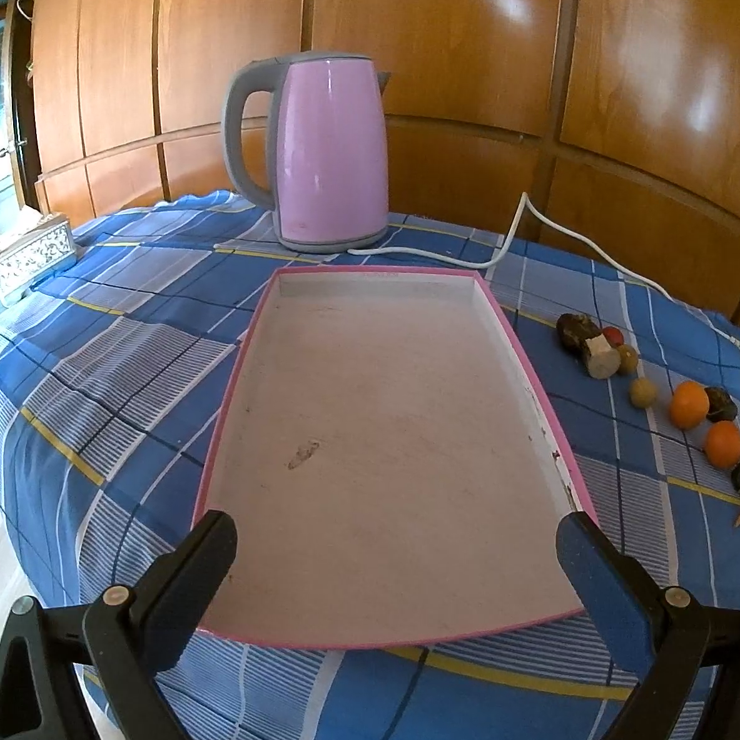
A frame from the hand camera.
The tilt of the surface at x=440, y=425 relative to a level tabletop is 1 degree.
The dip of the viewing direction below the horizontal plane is 40 degrees.
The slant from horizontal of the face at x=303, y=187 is 87 degrees.
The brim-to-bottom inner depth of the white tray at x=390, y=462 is 2.4 cm.
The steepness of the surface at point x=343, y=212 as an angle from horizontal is 83 degrees.
